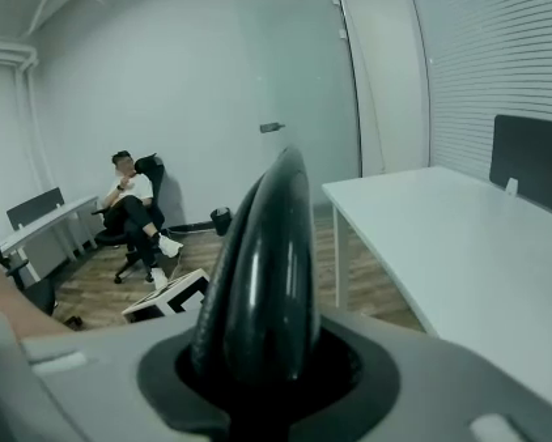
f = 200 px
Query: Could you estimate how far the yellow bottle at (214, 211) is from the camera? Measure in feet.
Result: I can't tell, because I don't see any yellow bottle.
Query: For this image, is the spot at pixel (143, 296) less than 9.2 ft away from the camera?
Result: yes
Query: distance from camera to the seated person at (131, 213)? Measure in feet.
Result: 4.3 ft.
